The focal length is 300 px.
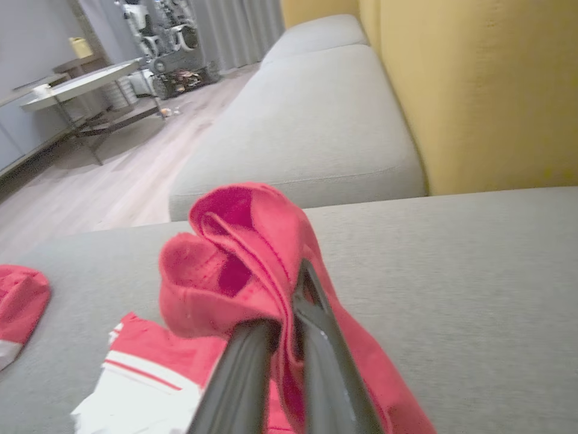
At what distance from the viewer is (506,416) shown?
192 mm

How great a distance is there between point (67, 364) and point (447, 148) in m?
0.608

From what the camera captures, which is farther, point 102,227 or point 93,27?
point 93,27

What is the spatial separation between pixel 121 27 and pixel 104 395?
4.101m

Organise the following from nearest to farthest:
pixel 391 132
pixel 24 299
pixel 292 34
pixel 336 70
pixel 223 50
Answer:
1. pixel 24 299
2. pixel 391 132
3. pixel 336 70
4. pixel 292 34
5. pixel 223 50

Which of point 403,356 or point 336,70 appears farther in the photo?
point 336,70

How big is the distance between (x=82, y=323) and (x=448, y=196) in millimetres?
510

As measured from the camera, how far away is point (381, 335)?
0.836ft

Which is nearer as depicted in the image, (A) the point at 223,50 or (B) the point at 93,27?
(B) the point at 93,27

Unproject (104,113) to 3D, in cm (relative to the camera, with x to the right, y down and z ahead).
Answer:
(-184.4, -103.7, 299.3)

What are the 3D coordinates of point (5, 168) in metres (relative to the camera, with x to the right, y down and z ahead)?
(-1.846, -0.320, 1.876)

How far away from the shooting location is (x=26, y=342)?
1.121 ft

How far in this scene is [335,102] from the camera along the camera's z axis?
80.6 centimetres

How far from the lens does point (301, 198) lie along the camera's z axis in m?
0.592

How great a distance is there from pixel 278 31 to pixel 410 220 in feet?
11.447

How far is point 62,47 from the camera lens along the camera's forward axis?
2735mm

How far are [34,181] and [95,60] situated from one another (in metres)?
1.315

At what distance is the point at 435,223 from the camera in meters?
0.365

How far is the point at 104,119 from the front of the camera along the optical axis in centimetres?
280.2

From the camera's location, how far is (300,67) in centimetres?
116.9

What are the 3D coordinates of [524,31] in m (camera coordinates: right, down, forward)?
(0.279, -0.220, 0.360)

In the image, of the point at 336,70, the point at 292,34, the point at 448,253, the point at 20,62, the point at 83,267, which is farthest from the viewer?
the point at 20,62

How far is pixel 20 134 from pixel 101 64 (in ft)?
3.703
